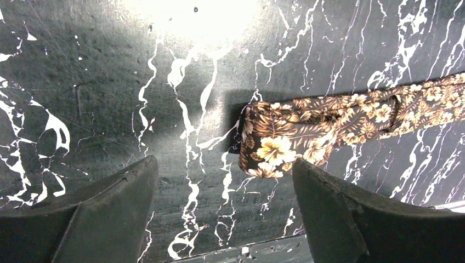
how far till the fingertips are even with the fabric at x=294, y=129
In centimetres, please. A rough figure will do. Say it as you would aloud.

three centimetres

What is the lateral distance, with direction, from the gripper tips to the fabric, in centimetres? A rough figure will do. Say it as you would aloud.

right five centimetres

